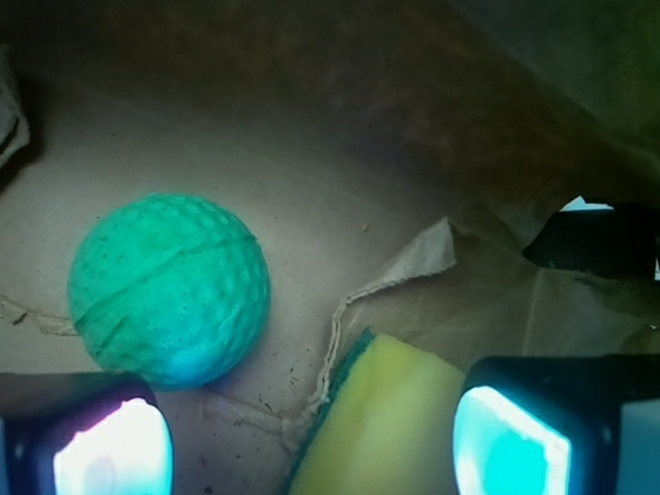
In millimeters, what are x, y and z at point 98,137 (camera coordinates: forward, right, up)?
(111, -70, 34)

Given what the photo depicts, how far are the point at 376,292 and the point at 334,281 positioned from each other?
0.64 inches

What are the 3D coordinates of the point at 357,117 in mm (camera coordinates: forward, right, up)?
(120, 9, 40)

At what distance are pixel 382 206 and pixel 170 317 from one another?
0.08 m

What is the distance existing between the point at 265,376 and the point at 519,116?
98mm

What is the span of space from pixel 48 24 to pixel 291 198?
9.4 cm

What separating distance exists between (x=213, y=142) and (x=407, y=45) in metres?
0.06

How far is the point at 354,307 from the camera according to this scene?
10.4 centimetres

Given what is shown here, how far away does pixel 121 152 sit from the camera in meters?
0.11

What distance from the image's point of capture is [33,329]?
0.304ft

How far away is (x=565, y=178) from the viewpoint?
0.11 metres

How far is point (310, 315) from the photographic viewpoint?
0.11 meters

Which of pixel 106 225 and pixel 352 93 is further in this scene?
pixel 352 93

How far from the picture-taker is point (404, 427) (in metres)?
0.09

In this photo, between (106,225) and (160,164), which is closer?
(106,225)

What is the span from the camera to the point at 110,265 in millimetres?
69

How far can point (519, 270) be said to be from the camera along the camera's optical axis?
0.399ft

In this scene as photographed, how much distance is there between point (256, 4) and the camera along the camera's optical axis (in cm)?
10.0

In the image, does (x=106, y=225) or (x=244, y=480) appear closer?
(x=106, y=225)

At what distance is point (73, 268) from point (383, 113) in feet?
0.30

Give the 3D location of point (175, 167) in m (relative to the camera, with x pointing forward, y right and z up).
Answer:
(0.116, -0.047, 0.025)
